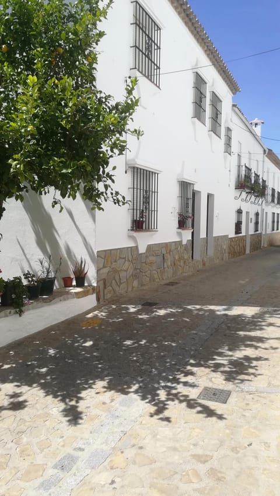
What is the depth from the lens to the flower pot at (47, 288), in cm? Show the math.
Edges: (47, 277), (47, 296)
Physical size parallel to the image plane ~ 27.6 cm
Apparent size = 296 - 277 = 19 px
Focal length ~ 380 px
Distance from the camera = focal length * physical size / apparent size = 380 * 27.6 / 19 = 552.0 cm
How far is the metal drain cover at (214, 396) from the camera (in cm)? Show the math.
Edges: (200, 393), (229, 397)
Physical size parallel to the image plane ~ 26.6 cm
Apparent size = sqrt((229 - 200)**2 + (397 - 393)**2) = 29 px
Distance from the camera = focal length * physical size / apparent size = 380 * 26.6 / 29 = 348.6 cm
